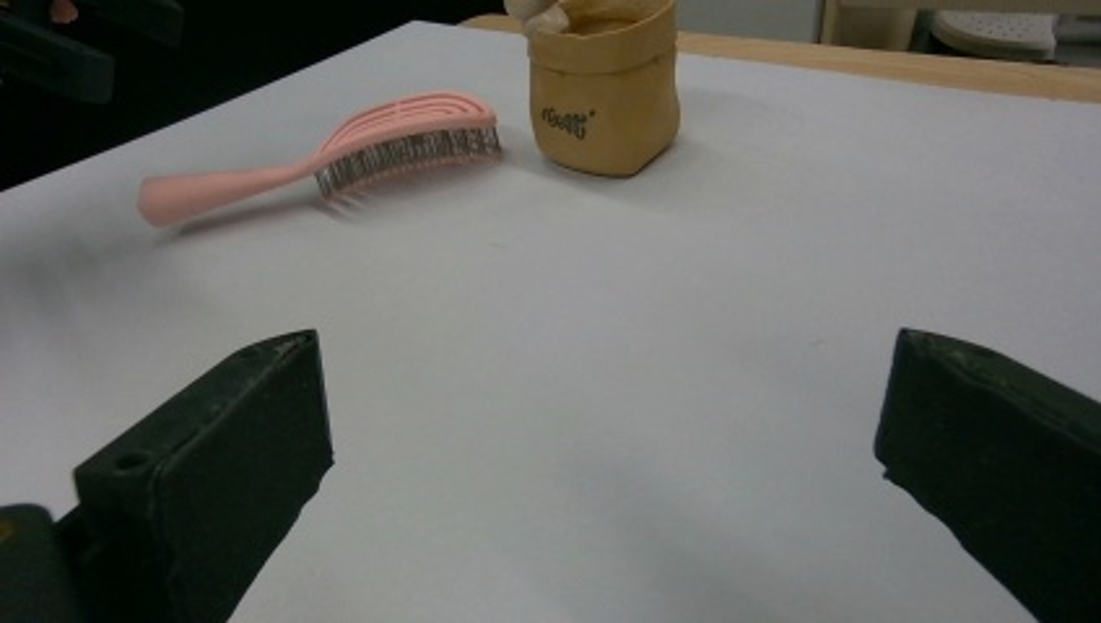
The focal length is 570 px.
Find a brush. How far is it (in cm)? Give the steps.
Location: (390, 138)
Edges: (138, 206), (495, 116)
Size in the image = sqrt((495 - 138)^2 + (206 - 116)^2) = 368 px
Physical size: about 22.6 cm
Distance from the camera = focal length * physical size / size in the image = 570 * 22.6 / 368 = 35.0 cm
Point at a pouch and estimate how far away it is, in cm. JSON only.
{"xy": [603, 89], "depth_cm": 27.8}
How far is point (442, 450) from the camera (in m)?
0.20
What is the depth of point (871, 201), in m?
0.26
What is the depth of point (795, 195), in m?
0.27
